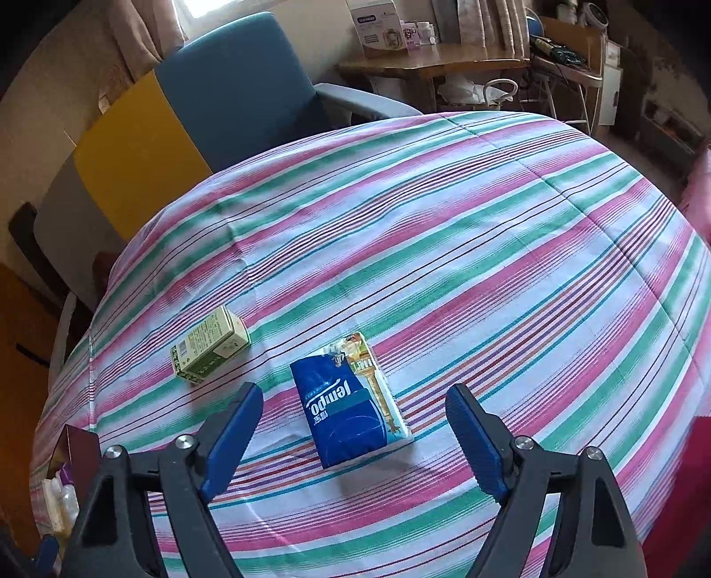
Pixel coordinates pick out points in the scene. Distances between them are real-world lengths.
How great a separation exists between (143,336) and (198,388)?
5.50 inches

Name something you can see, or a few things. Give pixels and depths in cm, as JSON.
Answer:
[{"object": "blue tissue pack", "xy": [351, 405], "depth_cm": 14.7}, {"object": "small green box", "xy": [210, 351], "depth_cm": 19.6}]

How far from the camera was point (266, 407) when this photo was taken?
188mm

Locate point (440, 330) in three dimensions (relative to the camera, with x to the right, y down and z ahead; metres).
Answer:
(0.059, 0.014, 0.180)

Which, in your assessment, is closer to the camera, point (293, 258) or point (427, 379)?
point (427, 379)

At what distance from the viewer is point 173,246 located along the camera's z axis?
0.273 metres

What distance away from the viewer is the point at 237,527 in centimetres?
14.2

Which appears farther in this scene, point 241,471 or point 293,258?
point 293,258

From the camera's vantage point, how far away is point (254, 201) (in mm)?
290

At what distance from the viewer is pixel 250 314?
0.234m

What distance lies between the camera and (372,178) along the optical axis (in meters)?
0.277

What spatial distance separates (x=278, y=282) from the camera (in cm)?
24.2

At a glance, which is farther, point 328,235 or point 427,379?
point 328,235

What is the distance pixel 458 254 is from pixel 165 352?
30.6 centimetres

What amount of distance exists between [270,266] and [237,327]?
0.243 ft

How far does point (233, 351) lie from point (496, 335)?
0.666ft

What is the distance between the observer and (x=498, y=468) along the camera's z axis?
62 mm

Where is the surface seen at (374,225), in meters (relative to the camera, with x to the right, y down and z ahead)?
(0.019, -0.078, 0.242)
